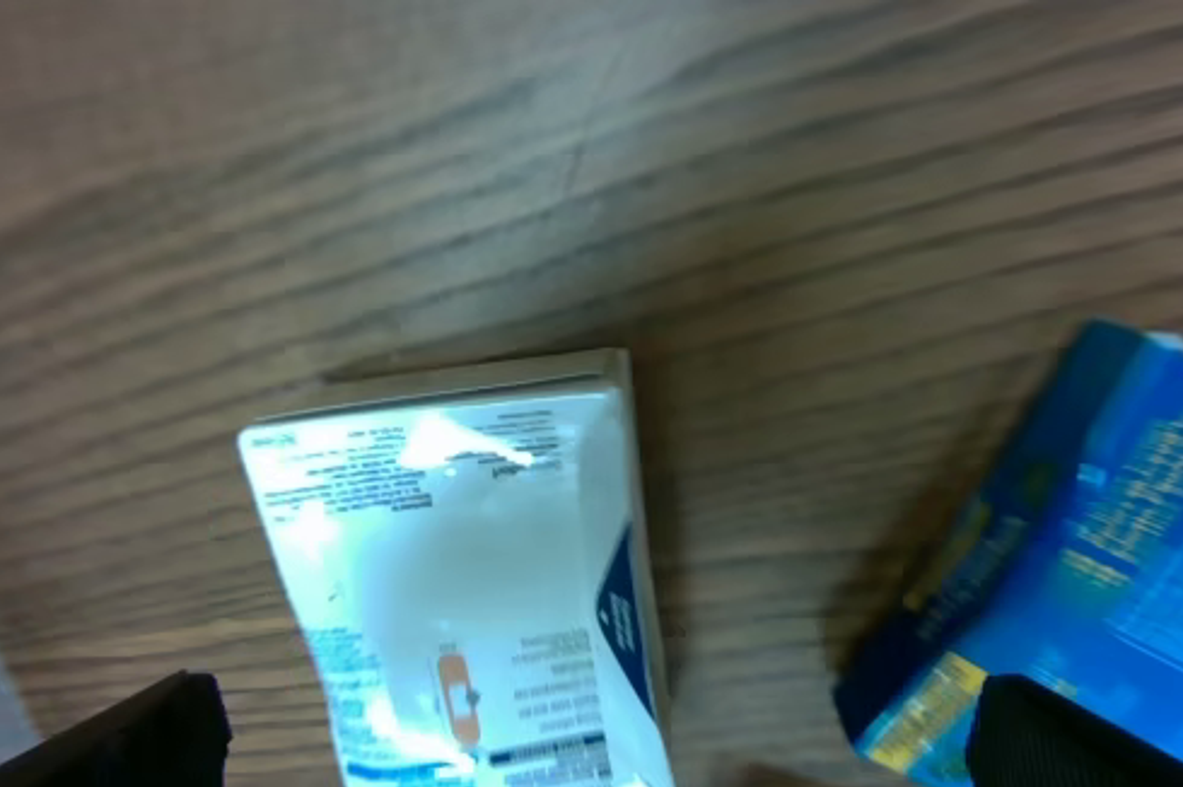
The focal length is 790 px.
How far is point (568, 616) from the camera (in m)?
0.17
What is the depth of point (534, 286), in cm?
18.5
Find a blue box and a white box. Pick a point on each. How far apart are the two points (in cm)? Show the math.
Blue box: pixel (1143, 575), depth ~ 16.2 cm
White box: pixel (445, 491), depth ~ 16.2 cm
Gap in the image plane ~ 14.6 cm
Depth gap = 16.2 - 16.2 = 0.0 cm
Straight-line distance = sqrt(gap in the image plane**2 + depth gap**2) = sqrt(14.6**2 + 0.0**2) = 14.6 cm
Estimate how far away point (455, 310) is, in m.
0.19
